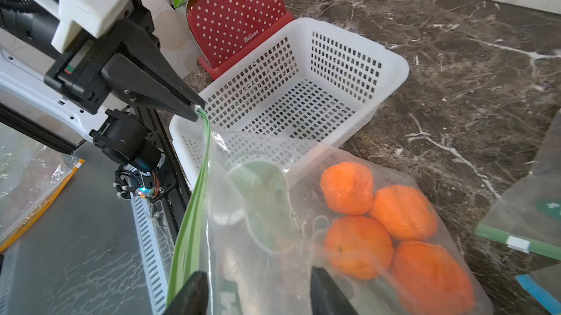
Please estimate the fingertips' distance from the green zip strip at x=489, y=233. 29.4 cm
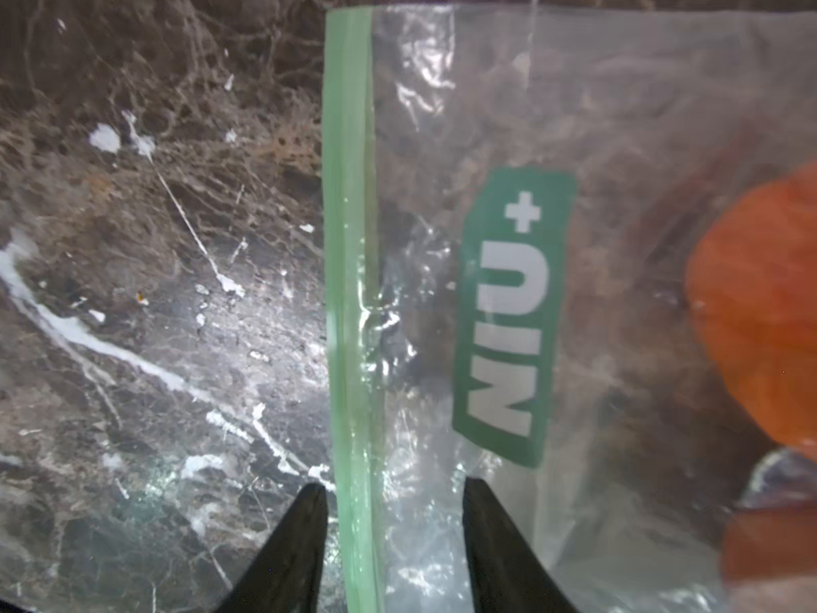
Please estimate the fingertips' distance from the green zip strip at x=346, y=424. 4.0 cm
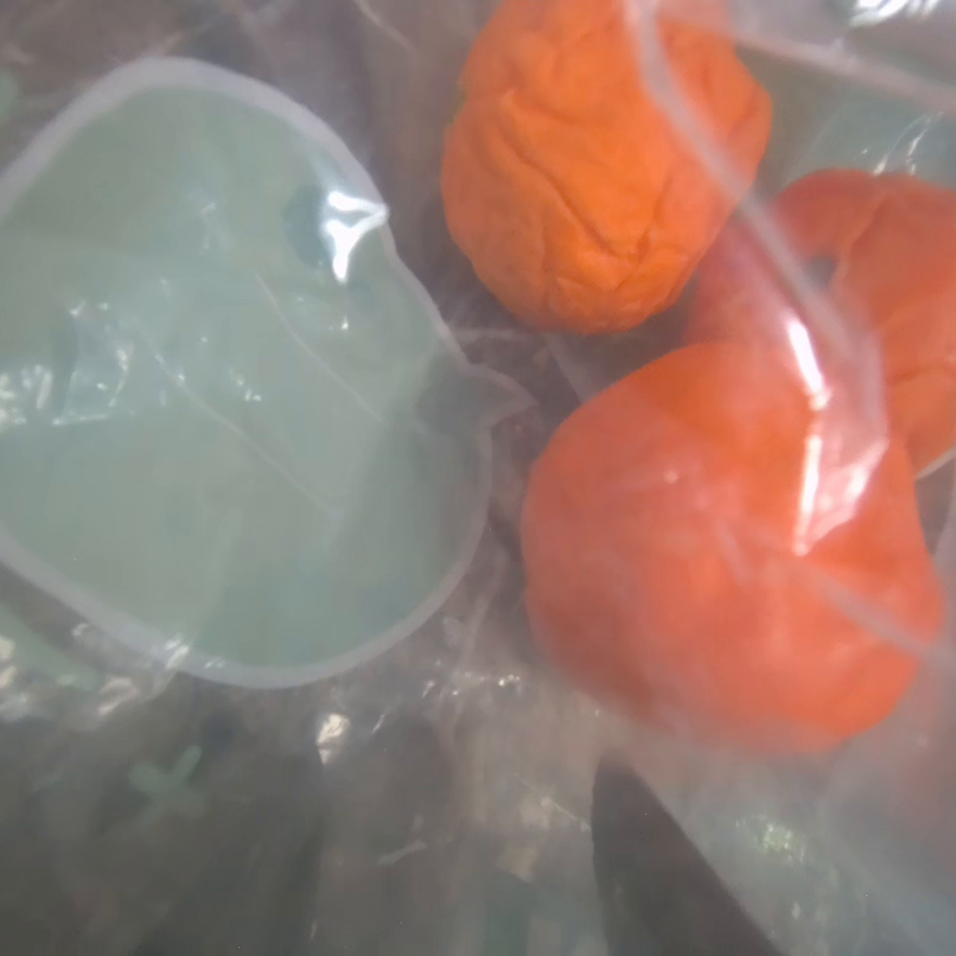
Please estimate the fingertips' distance from the bright orange at x=583, y=201. 10.7 cm
